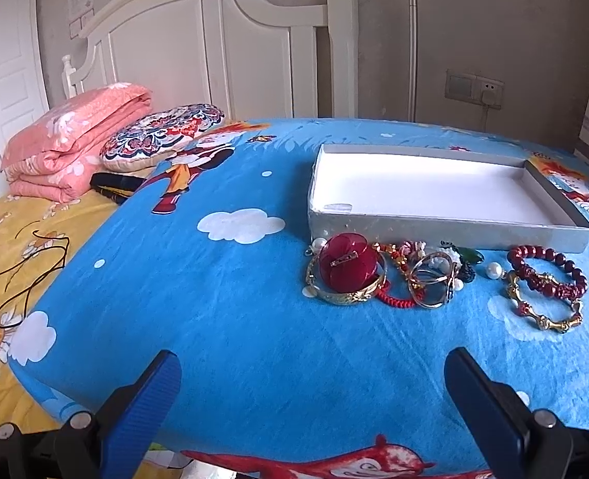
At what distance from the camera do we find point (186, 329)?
20.9cm

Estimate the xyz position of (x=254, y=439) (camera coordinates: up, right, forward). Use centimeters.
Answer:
(-10.5, -2.3, 14.4)

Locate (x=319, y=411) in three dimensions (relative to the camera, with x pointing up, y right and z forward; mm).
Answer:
(-93, 13, 155)

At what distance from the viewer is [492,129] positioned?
0.786 m

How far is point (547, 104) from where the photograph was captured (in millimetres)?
658

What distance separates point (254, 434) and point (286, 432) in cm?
1.7

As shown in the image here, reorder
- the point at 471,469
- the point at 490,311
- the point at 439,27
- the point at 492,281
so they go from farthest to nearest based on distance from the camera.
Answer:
the point at 439,27, the point at 492,281, the point at 490,311, the point at 471,469

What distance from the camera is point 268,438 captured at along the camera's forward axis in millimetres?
144

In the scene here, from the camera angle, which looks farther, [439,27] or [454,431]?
[439,27]

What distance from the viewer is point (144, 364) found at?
7.29 inches

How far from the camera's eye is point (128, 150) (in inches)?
27.83

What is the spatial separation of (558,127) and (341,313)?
0.974 m

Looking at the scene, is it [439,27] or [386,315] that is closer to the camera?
[386,315]

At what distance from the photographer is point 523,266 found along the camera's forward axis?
203 millimetres

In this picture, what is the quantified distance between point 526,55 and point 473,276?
2.833 feet

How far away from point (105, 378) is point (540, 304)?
33.0 centimetres

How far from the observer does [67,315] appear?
0.225 metres

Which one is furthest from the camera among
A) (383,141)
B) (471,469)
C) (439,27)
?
(439,27)

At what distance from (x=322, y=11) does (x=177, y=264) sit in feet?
2.823

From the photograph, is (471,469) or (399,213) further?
(399,213)

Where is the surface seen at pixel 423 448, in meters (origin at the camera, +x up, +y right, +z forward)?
(-0.107, 0.065, 0.128)

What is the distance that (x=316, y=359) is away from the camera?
18.3 centimetres

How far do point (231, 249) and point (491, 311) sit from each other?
0.220m
